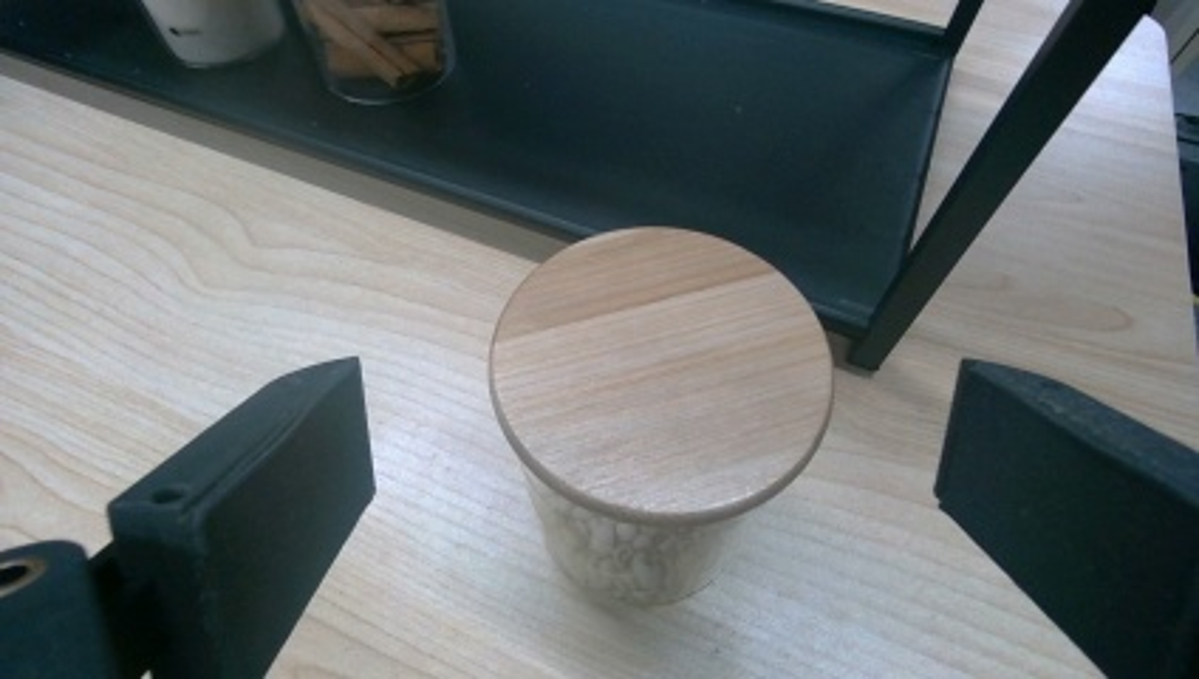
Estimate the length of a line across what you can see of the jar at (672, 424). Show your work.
Real size ≈ 6.1 cm
Endpoints: (516, 293), (765, 502)
Size in pixels = sqrt((765 - 516)^2 + (502 - 293)^2) = 325 px
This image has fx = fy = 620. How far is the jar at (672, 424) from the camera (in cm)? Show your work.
Depth = focal length * real size / size in pixels = 620 * 6.1 / 325 = 11.6 cm
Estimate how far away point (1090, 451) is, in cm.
6.8
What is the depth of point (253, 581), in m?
0.065
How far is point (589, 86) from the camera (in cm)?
28.7
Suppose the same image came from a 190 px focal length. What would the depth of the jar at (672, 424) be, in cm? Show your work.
Depth = focal length * real size / size in pixels = 190 * 6.1 / 325 = 3.6 cm
